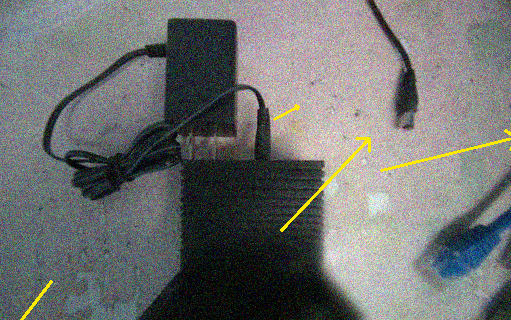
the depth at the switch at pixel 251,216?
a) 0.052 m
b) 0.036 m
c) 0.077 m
c
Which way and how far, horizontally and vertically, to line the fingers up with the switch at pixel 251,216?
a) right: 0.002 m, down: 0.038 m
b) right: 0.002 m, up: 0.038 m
b
